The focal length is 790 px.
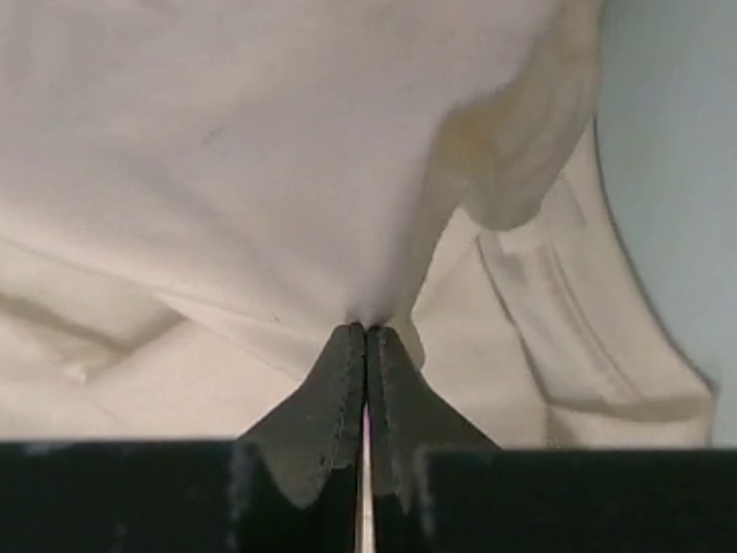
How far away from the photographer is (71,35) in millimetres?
258

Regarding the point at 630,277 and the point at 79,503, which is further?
the point at 630,277

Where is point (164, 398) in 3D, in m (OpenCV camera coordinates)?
(-0.086, 0.051, 0.337)

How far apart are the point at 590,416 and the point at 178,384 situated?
16.5cm

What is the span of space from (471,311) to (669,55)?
0.11 metres

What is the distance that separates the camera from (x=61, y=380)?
376mm

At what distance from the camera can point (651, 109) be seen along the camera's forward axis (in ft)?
0.71

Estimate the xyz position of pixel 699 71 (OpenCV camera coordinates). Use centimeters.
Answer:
(8.9, -5.5, 20.7)

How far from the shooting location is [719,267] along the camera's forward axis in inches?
9.17

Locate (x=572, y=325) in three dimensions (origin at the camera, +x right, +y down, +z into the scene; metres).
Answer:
(0.066, 0.016, 0.259)

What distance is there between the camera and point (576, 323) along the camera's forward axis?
0.26 metres

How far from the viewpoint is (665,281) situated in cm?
24.3

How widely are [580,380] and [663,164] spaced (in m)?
0.08

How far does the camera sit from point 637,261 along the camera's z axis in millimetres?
244

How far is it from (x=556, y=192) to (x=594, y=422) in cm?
8.7

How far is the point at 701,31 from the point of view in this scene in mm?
202

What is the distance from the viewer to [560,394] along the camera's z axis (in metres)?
0.28

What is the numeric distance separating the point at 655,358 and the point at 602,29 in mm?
109

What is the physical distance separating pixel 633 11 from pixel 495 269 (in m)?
0.09
